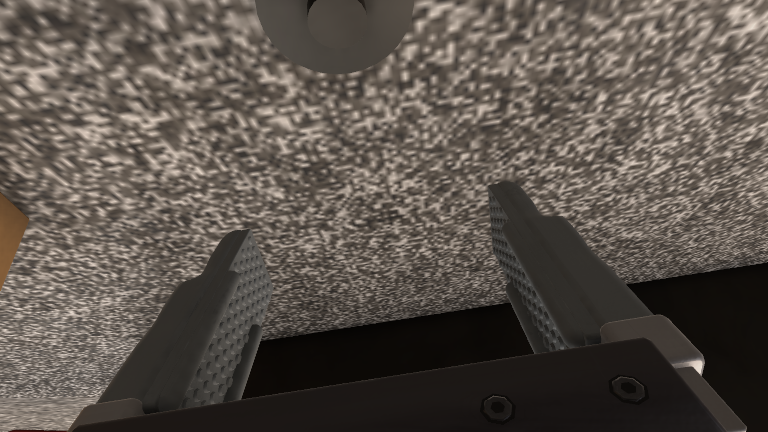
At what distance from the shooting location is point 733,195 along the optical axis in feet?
1.280

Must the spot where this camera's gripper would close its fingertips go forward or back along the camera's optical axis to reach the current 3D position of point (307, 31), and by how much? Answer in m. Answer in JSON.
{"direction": "forward", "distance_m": 0.037}

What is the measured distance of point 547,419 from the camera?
2.14 inches

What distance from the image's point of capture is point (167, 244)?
1.140 feet

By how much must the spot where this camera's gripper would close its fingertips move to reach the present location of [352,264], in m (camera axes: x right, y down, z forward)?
(-0.029, 0.041, 0.267)

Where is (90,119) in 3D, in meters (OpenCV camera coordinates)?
(-0.164, -0.054, 0.229)

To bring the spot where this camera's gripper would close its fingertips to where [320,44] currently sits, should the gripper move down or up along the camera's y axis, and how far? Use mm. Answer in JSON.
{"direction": "up", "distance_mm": 91}

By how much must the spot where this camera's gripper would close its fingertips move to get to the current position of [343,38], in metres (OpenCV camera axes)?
(-0.015, -0.089, 0.032)

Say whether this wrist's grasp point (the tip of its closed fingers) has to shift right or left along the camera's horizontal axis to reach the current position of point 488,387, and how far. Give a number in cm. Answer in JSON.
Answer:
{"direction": "right", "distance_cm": 1.9}

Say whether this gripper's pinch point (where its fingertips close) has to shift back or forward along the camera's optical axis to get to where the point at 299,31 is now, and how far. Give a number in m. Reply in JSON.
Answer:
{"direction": "forward", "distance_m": 0.037}

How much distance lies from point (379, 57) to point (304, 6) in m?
0.044

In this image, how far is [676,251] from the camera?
492mm

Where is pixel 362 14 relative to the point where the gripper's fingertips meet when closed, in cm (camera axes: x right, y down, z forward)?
(-0.6, -9.5, 2.3)

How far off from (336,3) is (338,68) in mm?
41

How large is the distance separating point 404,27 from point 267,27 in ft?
0.208

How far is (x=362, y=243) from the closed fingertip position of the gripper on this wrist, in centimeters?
23.3

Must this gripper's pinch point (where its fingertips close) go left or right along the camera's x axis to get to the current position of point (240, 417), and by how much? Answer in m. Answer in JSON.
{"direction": "left", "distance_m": 0.019}

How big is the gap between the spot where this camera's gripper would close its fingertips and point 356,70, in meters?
0.103

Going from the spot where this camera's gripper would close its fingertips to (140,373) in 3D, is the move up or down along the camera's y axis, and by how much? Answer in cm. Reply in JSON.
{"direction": "down", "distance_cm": 2.6}

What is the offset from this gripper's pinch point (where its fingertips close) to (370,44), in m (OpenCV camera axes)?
(-0.003, -0.092, 0.047)
